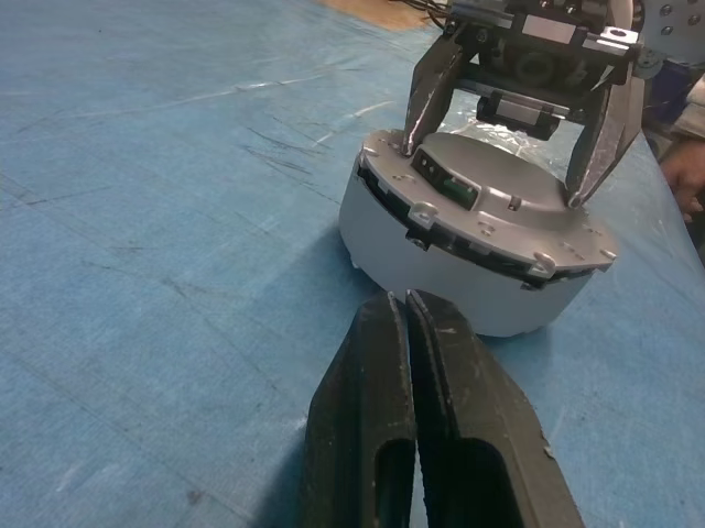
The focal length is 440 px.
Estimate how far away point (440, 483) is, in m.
0.065
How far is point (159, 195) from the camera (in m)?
0.168
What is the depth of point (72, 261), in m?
0.131
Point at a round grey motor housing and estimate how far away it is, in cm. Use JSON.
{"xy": [461, 220], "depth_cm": 12.7}
